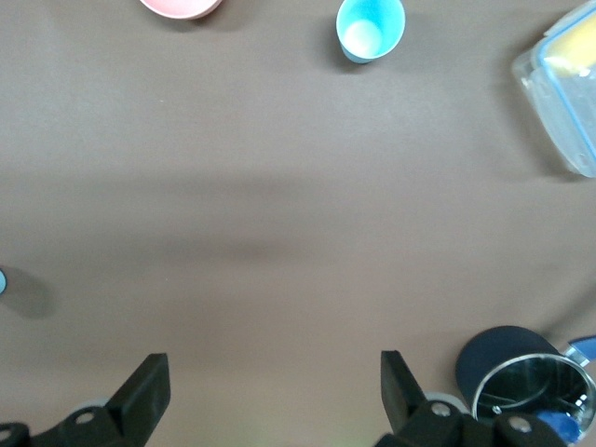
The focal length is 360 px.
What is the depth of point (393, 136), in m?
0.51
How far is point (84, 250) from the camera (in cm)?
57.9
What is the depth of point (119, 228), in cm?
56.7
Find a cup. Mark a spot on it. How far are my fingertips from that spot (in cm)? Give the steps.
Where the fingertips would meet: pixel (276, 356), depth ~ 16.4 cm
Cup: pixel (369, 25), depth ~ 48.2 cm
Forward = object depth - fingertip depth = 48.2 - 16.4 = 31.8 cm
Right of the fingertips ~ 10.4 cm
Down from the fingertips ~ -32.8 cm
Distance = sqrt(forward**2 + right**2 + down**2) = sqrt(31.8**2 + 10.4**2 + (-32.8)**2) = 46.9 cm
